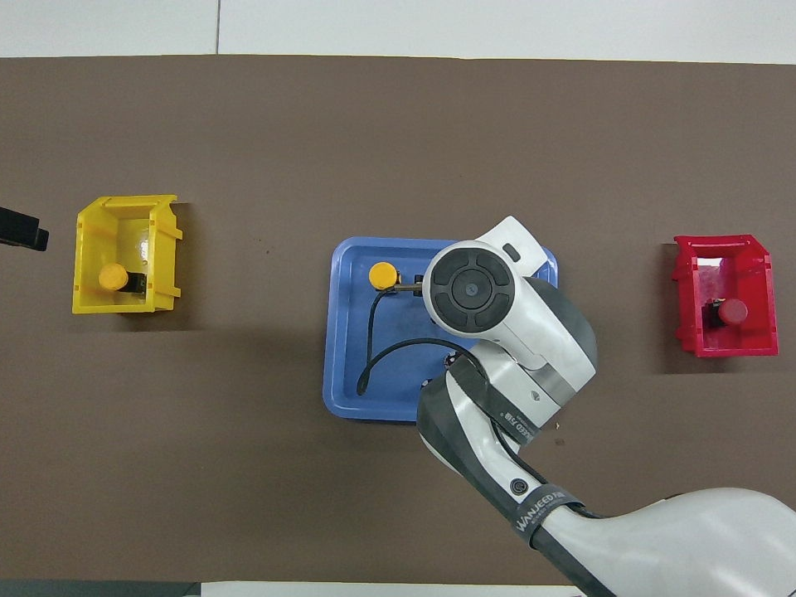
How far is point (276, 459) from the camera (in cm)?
83.3
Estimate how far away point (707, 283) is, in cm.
85.3
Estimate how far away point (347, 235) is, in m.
0.871
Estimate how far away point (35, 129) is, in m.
0.891
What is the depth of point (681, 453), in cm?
83.4
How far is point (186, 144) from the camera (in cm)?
88.2
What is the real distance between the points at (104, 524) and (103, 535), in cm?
1.5
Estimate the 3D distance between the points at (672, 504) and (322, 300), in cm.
59.6
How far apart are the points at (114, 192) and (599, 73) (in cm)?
77.7
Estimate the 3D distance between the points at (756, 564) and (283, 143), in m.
0.815
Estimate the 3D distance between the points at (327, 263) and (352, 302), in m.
0.070
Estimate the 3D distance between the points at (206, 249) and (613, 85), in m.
0.676
